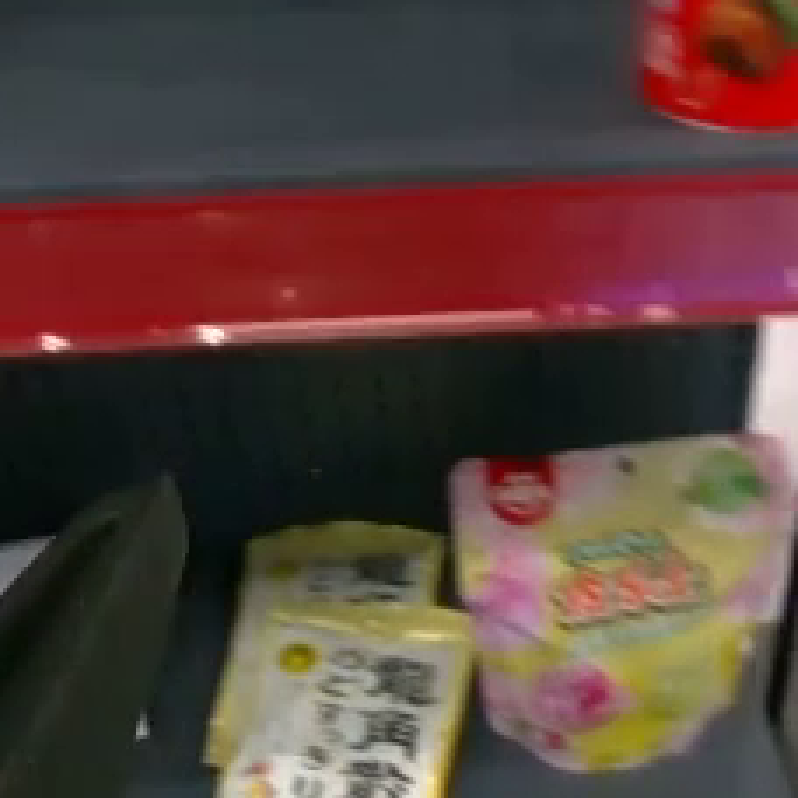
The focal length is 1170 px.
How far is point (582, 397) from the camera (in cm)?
78.5
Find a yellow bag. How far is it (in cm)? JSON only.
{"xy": [337, 747], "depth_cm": 68.2}
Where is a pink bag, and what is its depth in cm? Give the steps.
Location: (621, 596)
Edges: (474, 623), (777, 589)
Apparent size = √((777 − 474)² + (623 − 589)²) = 305 px
Actual size ≈ 16.9 cm
Depth = focal length × actual size / apparent size = 1170 × 16.9 / 305 = 64.8 cm
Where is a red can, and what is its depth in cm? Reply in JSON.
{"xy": [750, 19], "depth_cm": 31.7}
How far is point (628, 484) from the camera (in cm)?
59.1
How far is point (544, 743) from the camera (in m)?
0.698
